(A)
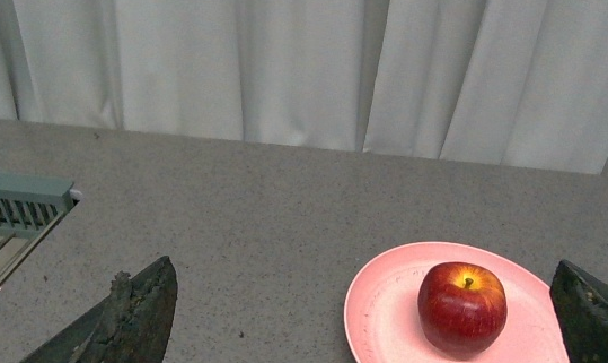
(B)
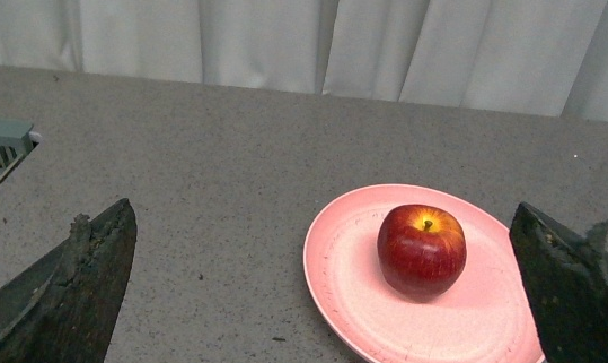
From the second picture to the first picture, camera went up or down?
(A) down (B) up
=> B
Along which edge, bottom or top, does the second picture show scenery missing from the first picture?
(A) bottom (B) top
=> A
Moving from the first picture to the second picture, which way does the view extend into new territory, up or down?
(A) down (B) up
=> A
